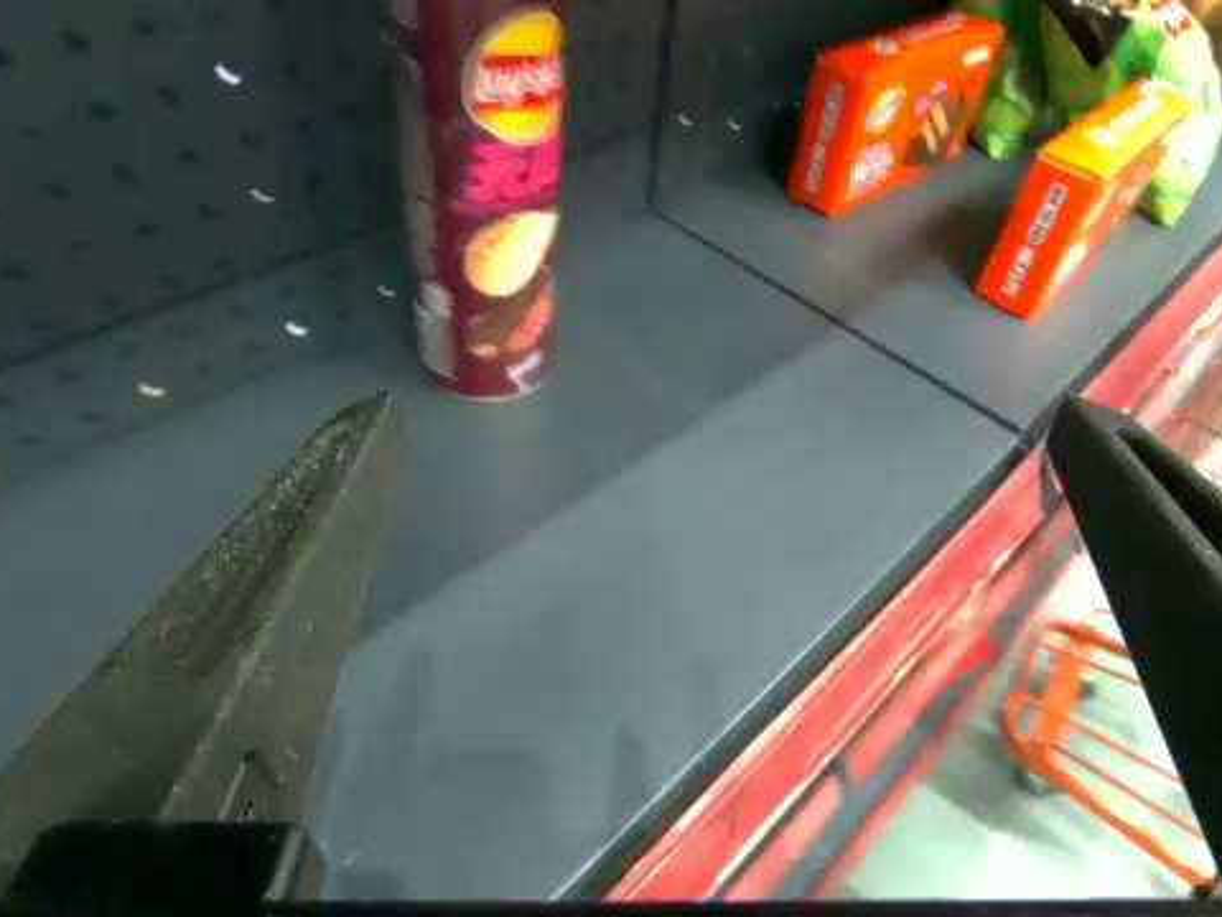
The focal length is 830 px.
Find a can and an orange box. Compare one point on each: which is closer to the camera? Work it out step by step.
Can: at (477, 47), depth ≈ 29.5 cm
Orange box: at (897, 87), depth ≈ 54.0 cm
Depths: 29.5 < 54.0
Closer: can
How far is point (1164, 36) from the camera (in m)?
0.55
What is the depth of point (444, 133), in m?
0.32
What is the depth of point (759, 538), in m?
0.37
